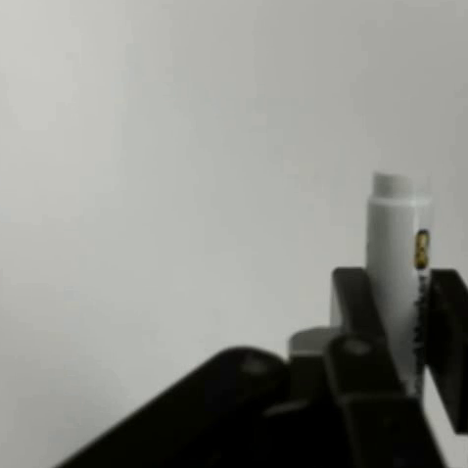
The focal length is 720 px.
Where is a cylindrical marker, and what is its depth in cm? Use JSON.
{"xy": [399, 203], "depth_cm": 15.9}
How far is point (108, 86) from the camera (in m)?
0.365
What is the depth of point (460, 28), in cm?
45.3
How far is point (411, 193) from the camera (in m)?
0.160
